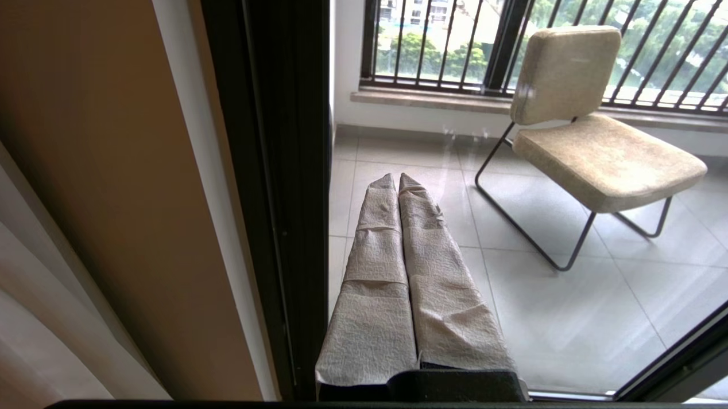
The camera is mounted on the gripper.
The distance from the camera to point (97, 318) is 18.9 inches.
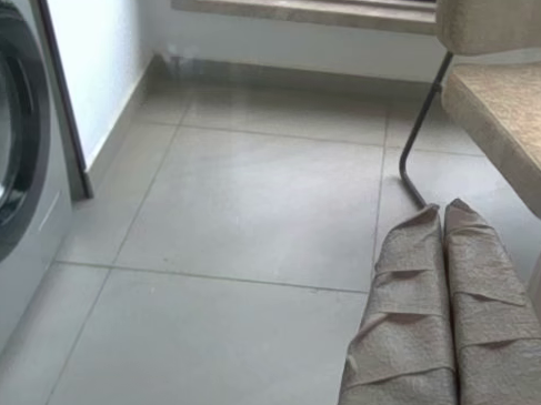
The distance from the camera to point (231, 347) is 58.5 inches.
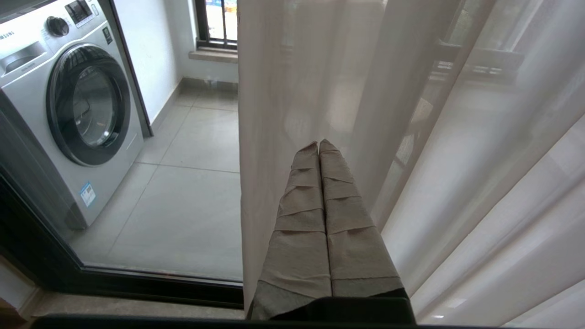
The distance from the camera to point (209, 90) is 83.8 inches.
